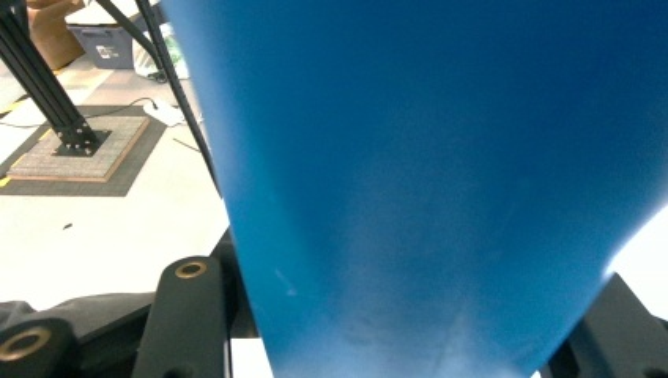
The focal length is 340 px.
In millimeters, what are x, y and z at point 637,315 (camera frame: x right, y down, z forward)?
(59, 25, 66)

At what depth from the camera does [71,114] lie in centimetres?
137.6

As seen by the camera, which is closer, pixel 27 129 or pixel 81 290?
pixel 81 290

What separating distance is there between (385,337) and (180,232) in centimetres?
123.3

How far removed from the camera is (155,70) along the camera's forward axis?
6.179ft

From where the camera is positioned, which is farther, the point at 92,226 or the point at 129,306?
the point at 92,226

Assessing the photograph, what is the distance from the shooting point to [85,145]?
1447 millimetres

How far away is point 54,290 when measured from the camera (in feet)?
3.359

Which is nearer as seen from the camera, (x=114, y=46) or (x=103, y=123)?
(x=103, y=123)

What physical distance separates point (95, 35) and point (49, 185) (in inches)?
40.47

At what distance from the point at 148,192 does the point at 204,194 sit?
0.712 feet

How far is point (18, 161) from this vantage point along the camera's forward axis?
1.410 metres

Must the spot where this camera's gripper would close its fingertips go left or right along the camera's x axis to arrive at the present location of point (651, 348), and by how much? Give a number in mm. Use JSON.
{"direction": "right", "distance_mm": 46}

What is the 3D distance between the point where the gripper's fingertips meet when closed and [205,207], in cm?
123.6

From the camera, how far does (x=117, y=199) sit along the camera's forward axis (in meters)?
1.280

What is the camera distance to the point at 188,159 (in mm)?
1431

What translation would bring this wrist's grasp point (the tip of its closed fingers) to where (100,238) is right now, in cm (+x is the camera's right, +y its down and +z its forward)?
(-80.3, 16.5, 104.4)

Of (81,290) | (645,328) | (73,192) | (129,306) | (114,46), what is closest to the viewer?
(645,328)

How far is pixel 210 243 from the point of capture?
1140 millimetres

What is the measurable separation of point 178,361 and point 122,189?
4.870 feet

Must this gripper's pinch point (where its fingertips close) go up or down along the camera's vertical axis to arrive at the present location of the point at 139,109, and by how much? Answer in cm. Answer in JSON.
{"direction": "up", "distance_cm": 39.3}

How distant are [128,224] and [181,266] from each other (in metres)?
1.315

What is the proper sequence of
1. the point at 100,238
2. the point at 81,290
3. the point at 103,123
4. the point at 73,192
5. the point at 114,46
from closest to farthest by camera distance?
1. the point at 81,290
2. the point at 100,238
3. the point at 73,192
4. the point at 103,123
5. the point at 114,46

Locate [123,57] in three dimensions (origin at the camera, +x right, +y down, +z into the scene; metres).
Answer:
(-1.201, -0.750, 1.946)

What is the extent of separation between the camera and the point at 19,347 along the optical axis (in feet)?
0.198

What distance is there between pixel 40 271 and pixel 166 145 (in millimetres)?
649

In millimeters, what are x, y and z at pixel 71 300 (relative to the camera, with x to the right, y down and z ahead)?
(-339, 145, 439)
